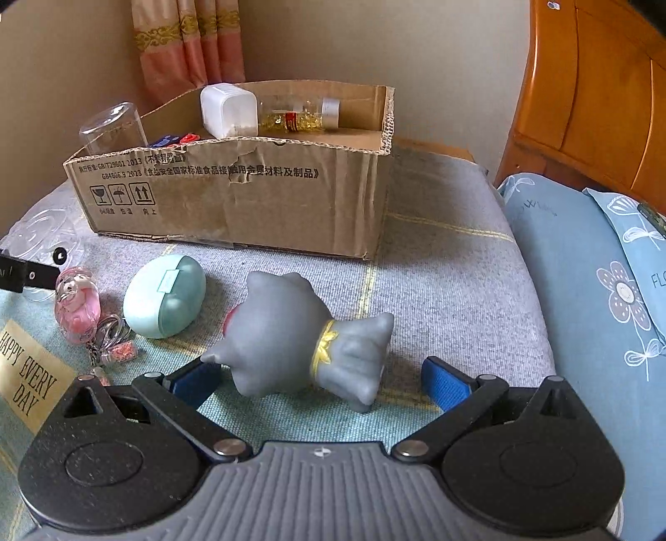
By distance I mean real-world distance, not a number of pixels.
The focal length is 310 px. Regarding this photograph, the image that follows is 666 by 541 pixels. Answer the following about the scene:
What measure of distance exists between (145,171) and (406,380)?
20.3cm

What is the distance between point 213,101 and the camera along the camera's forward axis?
0.281m

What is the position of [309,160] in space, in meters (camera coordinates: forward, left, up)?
(0.154, 0.007, 0.065)

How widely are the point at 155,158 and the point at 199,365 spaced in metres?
0.135

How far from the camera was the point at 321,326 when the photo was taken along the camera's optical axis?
0.412 feet

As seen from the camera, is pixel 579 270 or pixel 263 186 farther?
pixel 579 270

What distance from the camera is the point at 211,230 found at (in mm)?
201

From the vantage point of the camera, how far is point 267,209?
181 mm

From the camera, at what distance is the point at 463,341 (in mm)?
164

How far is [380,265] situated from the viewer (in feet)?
0.670

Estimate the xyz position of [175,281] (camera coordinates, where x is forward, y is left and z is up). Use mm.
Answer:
(162, 82, 3)

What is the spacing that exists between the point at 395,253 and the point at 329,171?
0.274 feet

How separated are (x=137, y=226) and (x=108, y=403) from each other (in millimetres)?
188

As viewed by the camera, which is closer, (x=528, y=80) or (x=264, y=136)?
(x=264, y=136)

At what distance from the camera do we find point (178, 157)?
16.2 cm

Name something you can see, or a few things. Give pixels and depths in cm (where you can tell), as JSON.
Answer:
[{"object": "white container", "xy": [227, 110], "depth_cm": 27.3}, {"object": "pink keychain", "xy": [79, 310], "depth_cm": 14.6}, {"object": "wooden headboard", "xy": [591, 92]}, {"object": "mint egg-shaped case", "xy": [167, 302], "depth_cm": 15.3}, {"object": "cardboard box", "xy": [233, 200], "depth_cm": 18.0}]

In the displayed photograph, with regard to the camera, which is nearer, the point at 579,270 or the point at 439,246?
the point at 439,246

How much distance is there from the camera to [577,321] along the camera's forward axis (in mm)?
302
